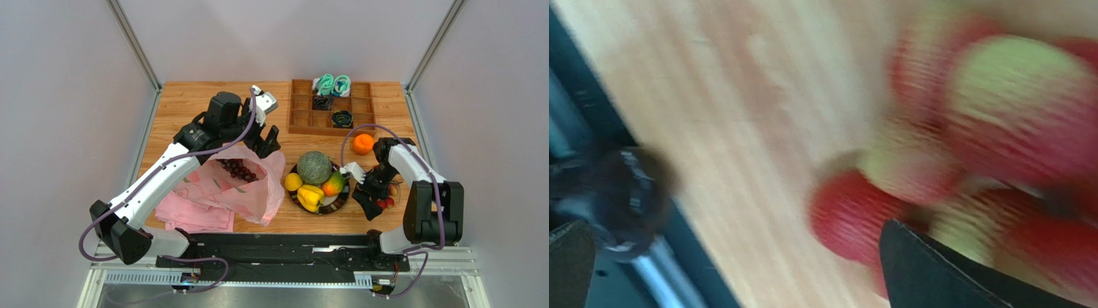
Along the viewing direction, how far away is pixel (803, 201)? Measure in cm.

~24.0 centimetres.

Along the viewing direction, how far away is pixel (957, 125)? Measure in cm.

~14.5 centimetres.

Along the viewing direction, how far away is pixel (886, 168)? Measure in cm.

~18.7 centimetres.

